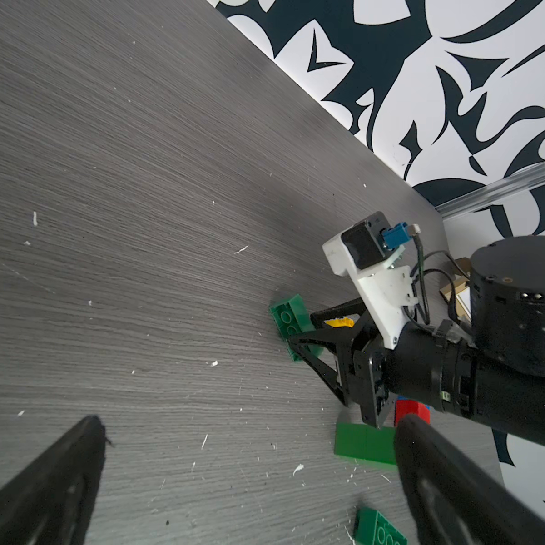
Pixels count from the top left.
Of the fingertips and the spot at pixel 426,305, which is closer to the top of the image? the spot at pixel 426,305
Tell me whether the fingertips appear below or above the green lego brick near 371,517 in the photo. above
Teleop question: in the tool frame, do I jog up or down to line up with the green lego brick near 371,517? down
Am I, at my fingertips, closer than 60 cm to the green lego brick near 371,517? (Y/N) Y
